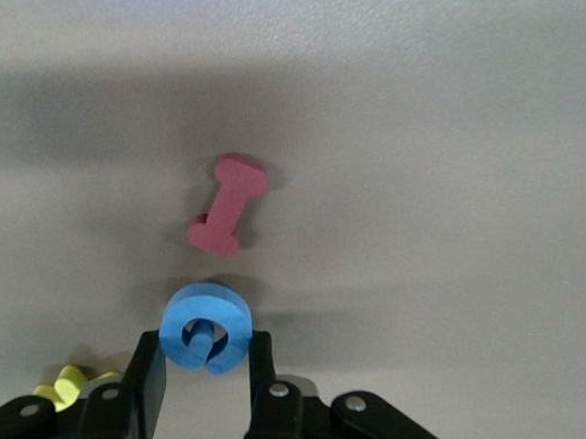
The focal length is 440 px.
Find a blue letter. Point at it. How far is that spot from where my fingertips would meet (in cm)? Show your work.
Where the fingertips would meet: pixel (205, 354), depth ≈ 16.4 cm
Blue letter: pixel (204, 329), depth ≈ 15.0 cm
Forward = object depth - fingertip depth = 15.0 - 16.4 = -1.4 cm
Right of the fingertips ≈ 0.0 cm
Down from the fingertips ≈ -1.4 cm
Straight-line distance = √(forward² + right² + down²) = √((-1.4)² + 0.0² + (-1.4)²) = 2.0 cm
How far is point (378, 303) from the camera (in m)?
0.155
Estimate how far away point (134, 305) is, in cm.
15.7
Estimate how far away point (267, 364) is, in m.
0.133
